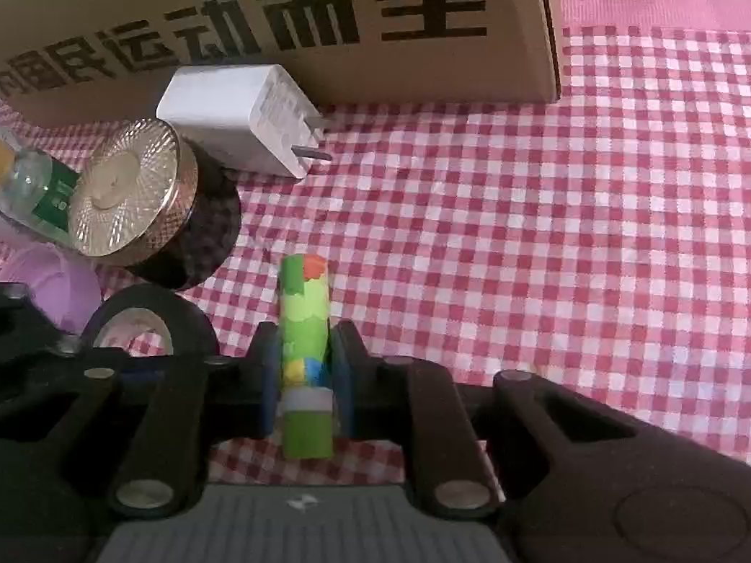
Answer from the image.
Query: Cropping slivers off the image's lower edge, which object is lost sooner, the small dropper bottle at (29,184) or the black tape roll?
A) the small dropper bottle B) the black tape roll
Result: B
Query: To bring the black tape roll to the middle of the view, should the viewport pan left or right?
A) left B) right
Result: A
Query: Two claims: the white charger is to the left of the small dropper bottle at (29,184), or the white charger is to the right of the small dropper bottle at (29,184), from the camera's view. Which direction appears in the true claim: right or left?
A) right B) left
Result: A
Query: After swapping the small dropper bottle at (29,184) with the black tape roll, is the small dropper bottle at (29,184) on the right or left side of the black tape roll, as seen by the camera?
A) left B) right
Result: B
